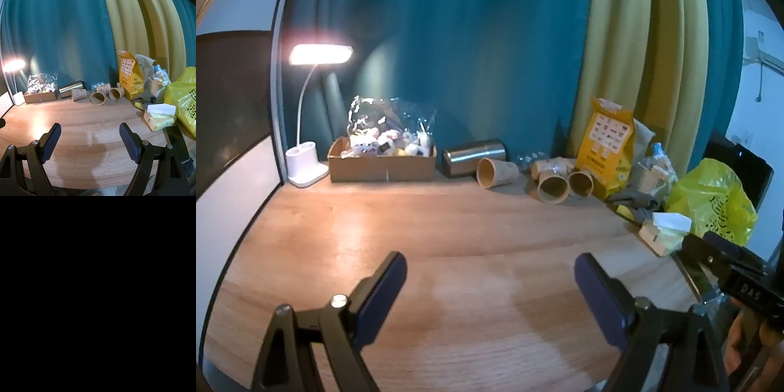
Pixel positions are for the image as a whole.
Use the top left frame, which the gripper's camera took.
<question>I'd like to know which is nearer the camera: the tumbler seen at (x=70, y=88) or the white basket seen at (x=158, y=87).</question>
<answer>The white basket is nearer.</answer>
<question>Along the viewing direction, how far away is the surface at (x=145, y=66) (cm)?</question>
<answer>The surface at (x=145, y=66) sits about 45.6 centimetres away.</answer>
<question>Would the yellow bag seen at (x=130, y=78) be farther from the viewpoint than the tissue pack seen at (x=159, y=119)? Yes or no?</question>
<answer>yes</answer>
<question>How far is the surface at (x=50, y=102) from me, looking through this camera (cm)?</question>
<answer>The surface at (x=50, y=102) sits about 53.0 centimetres away.</answer>
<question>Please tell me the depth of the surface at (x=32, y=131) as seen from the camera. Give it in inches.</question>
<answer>The depth is 11.9 inches.</answer>
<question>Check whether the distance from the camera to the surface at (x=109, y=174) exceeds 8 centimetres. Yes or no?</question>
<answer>yes</answer>
